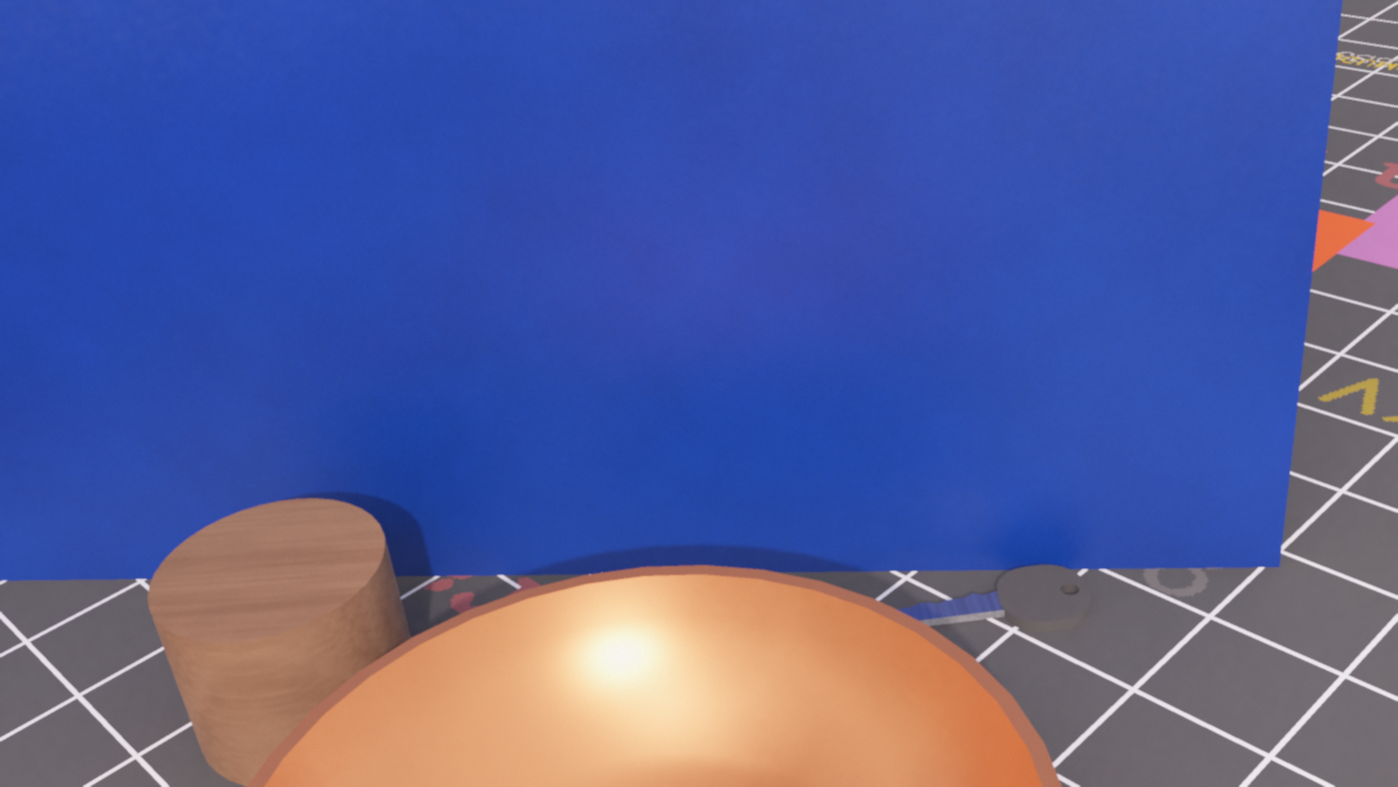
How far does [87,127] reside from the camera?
315 mm

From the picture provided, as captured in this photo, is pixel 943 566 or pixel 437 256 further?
pixel 943 566

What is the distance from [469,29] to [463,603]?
136 millimetres

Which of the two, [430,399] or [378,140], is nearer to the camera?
[378,140]

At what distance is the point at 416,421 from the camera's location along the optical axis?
34.4cm

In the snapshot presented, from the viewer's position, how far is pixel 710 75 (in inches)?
11.53

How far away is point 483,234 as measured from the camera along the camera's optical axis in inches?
12.47

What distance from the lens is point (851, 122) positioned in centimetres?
29.4

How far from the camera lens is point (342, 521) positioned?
321 millimetres

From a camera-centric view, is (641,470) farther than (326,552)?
Yes

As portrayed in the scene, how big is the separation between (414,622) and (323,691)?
53 mm

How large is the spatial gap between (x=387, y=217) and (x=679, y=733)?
0.402ft

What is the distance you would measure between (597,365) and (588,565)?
0.06 metres

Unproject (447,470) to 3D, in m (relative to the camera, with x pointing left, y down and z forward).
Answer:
(0.058, 0.018, 0.350)

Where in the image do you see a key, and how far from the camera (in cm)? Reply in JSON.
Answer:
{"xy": [1019, 601], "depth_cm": 33.1}

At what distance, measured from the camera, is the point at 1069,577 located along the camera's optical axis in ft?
1.10

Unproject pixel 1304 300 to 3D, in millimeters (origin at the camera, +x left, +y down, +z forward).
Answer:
(-121, -19, 302)

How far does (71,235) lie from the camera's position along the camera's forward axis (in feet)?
1.08
